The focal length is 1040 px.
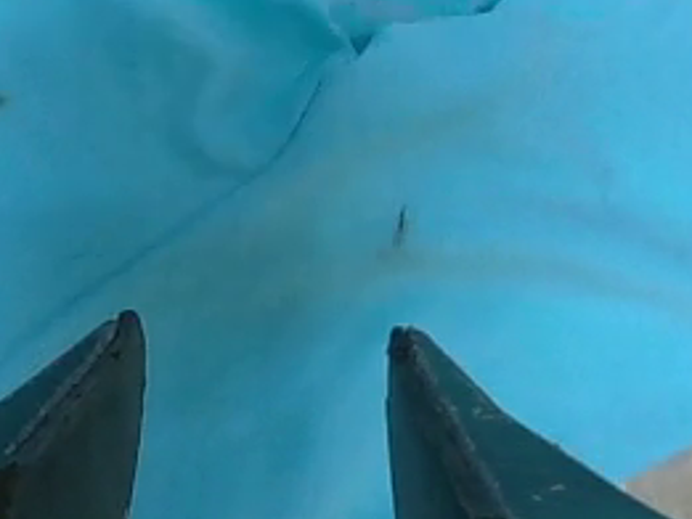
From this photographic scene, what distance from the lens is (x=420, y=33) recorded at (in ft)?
0.71

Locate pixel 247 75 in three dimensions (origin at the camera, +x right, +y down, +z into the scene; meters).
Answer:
(-0.019, -0.035, 0.198)

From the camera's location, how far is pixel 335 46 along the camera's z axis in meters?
0.21

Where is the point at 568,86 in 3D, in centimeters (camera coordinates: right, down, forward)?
(5.1, -4.0, 23.8)

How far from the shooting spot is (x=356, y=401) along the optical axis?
0.23 meters

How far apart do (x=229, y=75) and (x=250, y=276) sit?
0.04 m

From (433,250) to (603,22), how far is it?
6.7 cm

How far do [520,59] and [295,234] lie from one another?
0.214 ft

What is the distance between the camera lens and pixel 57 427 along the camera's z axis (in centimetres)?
10.1

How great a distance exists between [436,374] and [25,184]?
3.62 inches

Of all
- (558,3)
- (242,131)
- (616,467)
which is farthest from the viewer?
(616,467)

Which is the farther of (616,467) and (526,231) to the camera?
(616,467)

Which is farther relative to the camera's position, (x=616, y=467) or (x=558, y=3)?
(x=616, y=467)

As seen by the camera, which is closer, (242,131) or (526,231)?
(242,131)

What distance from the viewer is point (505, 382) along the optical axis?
24.7cm

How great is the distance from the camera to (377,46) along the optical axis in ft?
0.69

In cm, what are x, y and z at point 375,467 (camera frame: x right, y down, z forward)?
(0.6, 4.6, 23.2)

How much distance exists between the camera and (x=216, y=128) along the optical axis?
0.644ft

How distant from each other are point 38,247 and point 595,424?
0.15 meters

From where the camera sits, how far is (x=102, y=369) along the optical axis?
0.394 ft

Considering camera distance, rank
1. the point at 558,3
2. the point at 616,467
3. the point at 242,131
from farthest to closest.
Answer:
the point at 616,467 → the point at 558,3 → the point at 242,131

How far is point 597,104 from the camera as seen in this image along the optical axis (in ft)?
0.80

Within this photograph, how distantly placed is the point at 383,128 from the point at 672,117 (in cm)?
8.3
